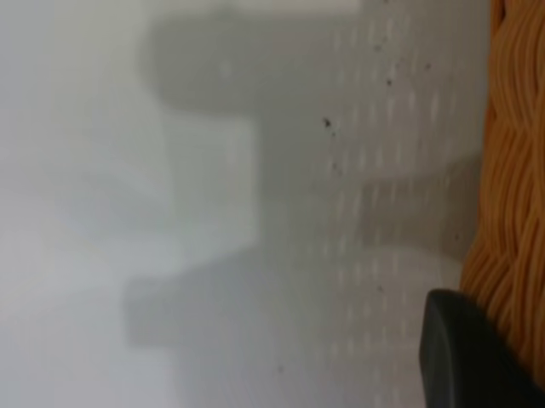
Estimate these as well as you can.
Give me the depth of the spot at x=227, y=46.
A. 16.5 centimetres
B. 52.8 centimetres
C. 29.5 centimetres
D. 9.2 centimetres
A

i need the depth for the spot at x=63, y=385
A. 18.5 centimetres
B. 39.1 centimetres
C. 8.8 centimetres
A

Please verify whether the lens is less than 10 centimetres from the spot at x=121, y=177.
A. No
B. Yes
A

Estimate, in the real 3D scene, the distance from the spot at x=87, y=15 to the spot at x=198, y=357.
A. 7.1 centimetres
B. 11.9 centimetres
B

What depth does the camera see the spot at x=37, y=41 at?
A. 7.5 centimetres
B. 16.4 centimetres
B

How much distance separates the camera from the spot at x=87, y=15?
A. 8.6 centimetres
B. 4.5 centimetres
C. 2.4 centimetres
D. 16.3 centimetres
D

